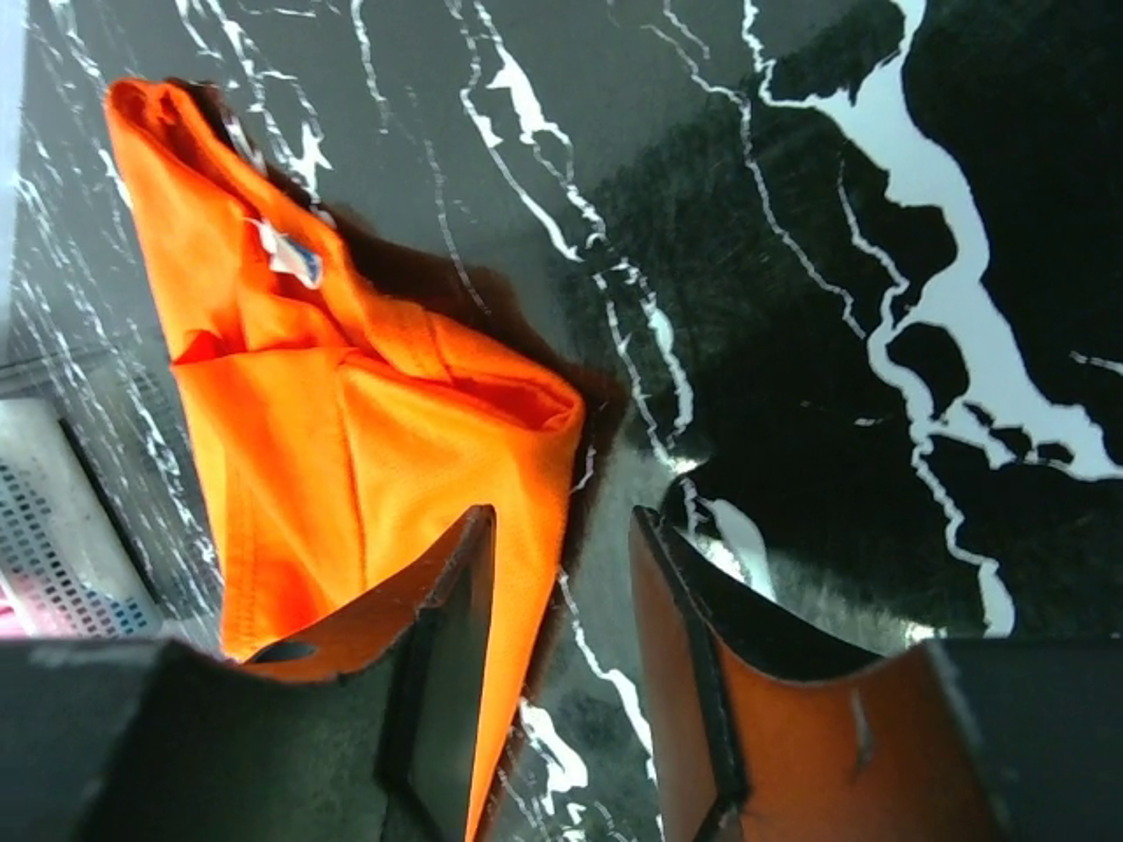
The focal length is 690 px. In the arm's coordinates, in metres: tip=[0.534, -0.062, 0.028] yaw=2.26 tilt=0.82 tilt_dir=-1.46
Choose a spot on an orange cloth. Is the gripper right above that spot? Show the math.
Orange cloth: at (353, 416)
Going straight down, the gripper lands at: (609, 487)
Error right in the image ≈ -0.077 m
Error up in the image ≈ 0.001 m
Image right, in the arm's axes = (cos(yaw), sin(yaw)) = (cos(2.26), sin(2.26)) = (-0.636, 0.772)
Image up, in the arm's axes = (-sin(yaw), cos(yaw)) = (-0.772, -0.636)
Move = error right * image right + error up * image up = -0.077 * (-0.636, 0.772) + 0.001 * (-0.772, -0.636) = (0.048, -0.060) m
Target = tip + move = (0.534, -0.062) + (0.048, -0.060) = (0.582, -0.122) m
Length of the move = sqrt(0.048^2 + (-0.060)^2) = 0.077 m
Lined up (within 0.02 m)? 0.077 >= 0.02, so no
